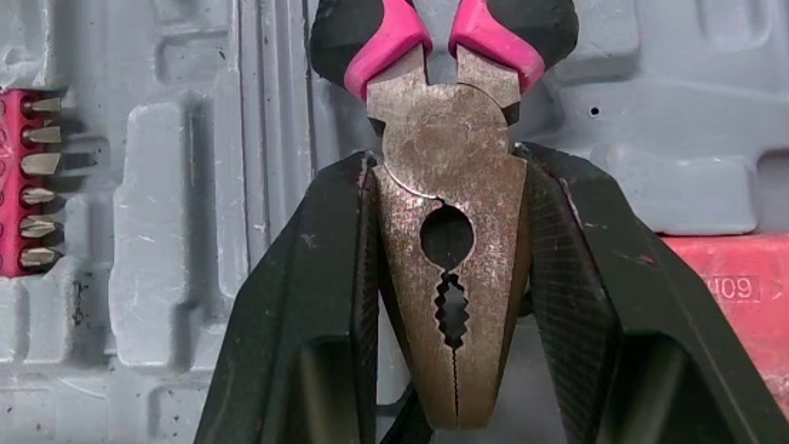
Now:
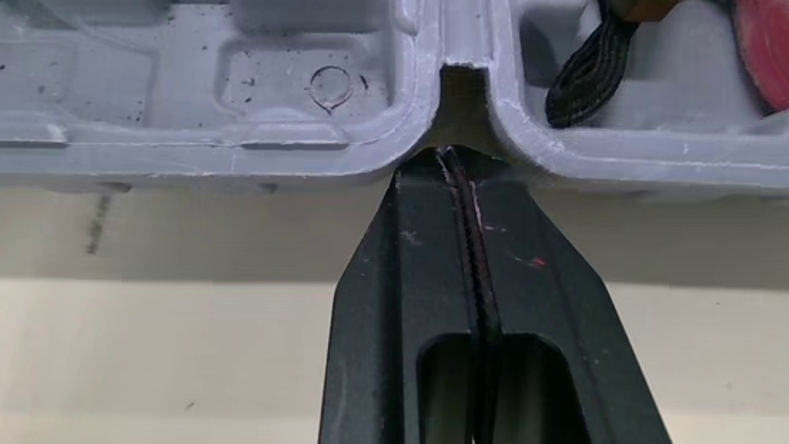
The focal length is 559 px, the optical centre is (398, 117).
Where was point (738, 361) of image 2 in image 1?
out of view
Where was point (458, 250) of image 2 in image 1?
on the gripper
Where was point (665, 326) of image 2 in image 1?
out of view
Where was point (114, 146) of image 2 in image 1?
out of view
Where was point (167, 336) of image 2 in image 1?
out of view
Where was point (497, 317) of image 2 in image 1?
on the gripper
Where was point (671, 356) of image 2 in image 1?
out of view
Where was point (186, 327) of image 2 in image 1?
out of view
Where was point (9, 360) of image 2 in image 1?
out of view
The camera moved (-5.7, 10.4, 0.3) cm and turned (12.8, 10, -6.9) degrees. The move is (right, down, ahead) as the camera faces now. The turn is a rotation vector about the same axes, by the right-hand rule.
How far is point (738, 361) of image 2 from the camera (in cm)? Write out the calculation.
Match in image 1: out of view, so can't triangulate
Estimated depth ≈ 9.7 cm
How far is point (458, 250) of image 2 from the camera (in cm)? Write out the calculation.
Match in image 1: it moves with the camera, so can't triangulate
Estimated depth ≈ 6.8 cm
